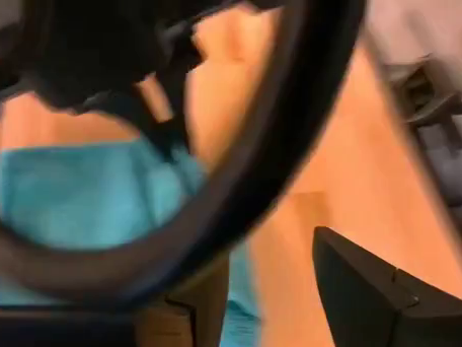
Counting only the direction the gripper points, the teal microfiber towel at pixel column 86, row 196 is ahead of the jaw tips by 9 centimeters.
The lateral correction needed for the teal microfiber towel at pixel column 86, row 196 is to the left.
